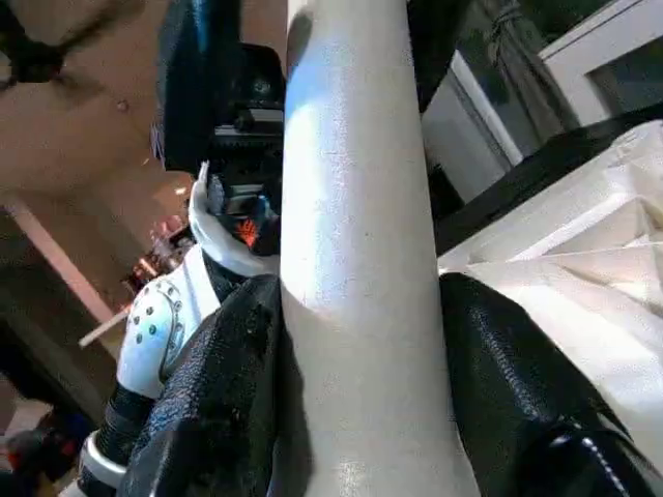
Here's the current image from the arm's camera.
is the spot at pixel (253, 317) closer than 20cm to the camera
Yes
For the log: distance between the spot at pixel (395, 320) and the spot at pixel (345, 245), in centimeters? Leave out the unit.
1.9
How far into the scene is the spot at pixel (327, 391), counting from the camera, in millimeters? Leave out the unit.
79
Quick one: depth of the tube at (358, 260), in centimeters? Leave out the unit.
8.5
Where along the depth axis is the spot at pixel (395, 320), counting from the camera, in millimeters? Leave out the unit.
84
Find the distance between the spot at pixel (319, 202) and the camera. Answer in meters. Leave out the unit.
0.092
